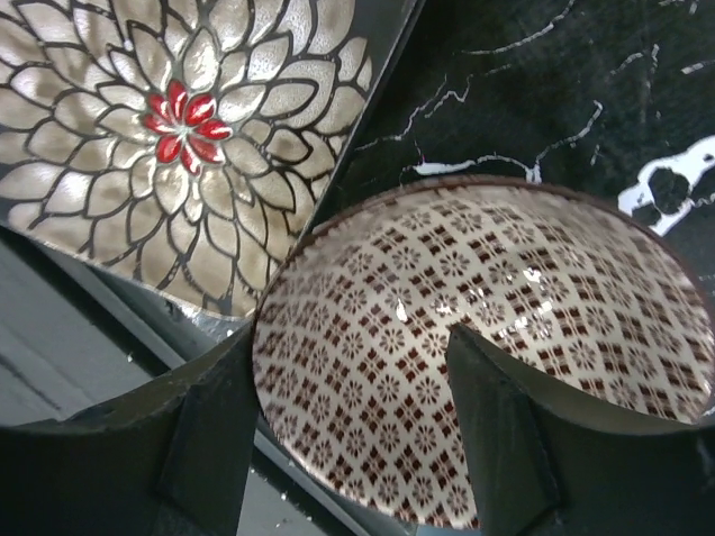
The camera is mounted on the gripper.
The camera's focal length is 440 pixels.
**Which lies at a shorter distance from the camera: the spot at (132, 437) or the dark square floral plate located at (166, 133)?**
the spot at (132, 437)

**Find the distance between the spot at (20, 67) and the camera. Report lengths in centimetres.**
about 14 centimetres

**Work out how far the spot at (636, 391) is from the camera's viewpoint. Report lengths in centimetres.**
about 12 centimetres

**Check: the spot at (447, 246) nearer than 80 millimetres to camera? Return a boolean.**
false

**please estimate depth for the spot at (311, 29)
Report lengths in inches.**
about 5 inches

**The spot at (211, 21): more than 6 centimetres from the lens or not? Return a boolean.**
true

